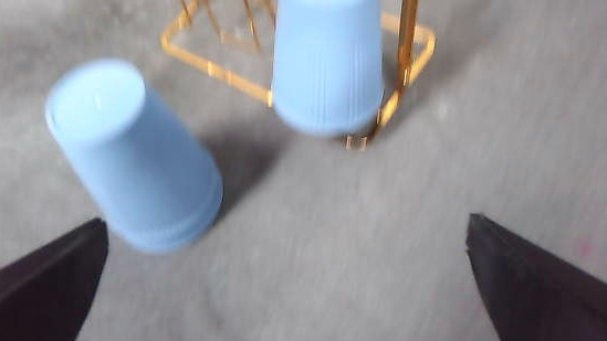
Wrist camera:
Operator: Need the left-right offset of the blue cup located at (152, 178) wrt the fingertips.
Robot: 3.2 inches left
Operator: Still short of the blue cup located at (152, 178) after the jaws advance 4 inches straight ahead? True or false?
Robot: True
